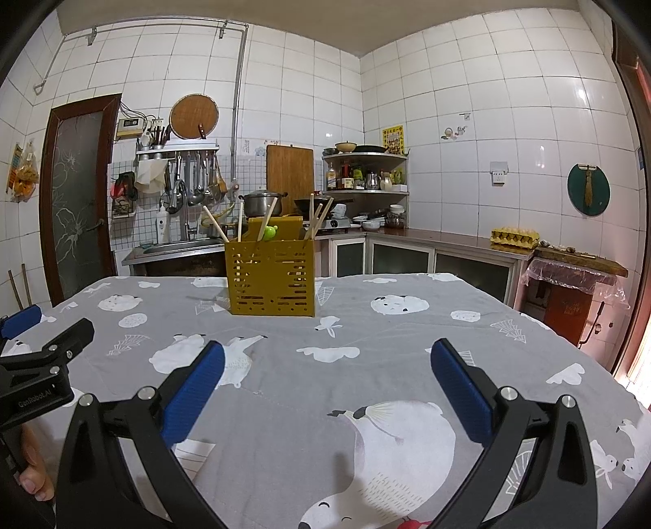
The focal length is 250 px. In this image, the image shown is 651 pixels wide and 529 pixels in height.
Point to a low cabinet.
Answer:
(570, 301)

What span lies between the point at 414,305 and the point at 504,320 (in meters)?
0.176

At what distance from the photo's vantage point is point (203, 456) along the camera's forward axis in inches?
5.45

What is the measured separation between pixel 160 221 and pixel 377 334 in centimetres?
157.7

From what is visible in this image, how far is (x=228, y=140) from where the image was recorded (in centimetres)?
156.9

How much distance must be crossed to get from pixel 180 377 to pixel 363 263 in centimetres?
173.9

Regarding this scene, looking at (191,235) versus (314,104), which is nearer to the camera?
(191,235)

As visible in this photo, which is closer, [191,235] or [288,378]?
[288,378]

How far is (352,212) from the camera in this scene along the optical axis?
7.471 ft

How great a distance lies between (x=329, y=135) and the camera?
207.6 cm

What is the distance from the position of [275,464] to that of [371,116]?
2.689m

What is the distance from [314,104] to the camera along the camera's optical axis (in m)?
1.918

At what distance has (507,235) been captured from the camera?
3.889ft

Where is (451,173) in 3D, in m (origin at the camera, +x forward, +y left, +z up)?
(1.669, -0.966, 0.725)

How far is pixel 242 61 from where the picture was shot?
1426 mm

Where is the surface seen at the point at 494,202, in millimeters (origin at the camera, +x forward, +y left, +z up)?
(1439, -1187, 459)

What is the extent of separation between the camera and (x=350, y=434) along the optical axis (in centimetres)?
17.8

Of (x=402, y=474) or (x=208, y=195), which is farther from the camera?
(x=208, y=195)
